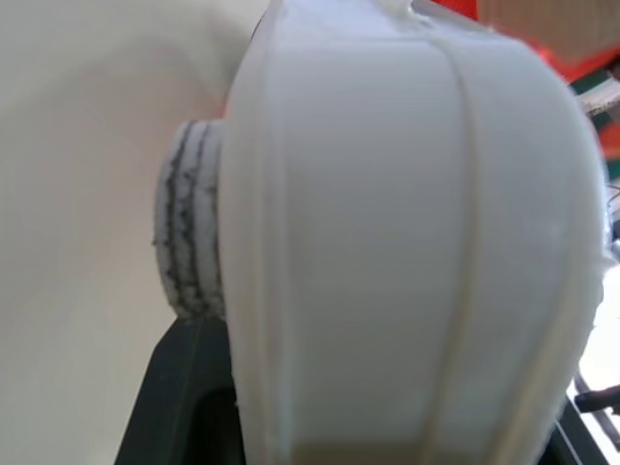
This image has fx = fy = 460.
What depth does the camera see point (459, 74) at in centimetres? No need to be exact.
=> 6
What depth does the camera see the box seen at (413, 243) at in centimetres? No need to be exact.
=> 5
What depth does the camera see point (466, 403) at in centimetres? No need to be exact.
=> 6
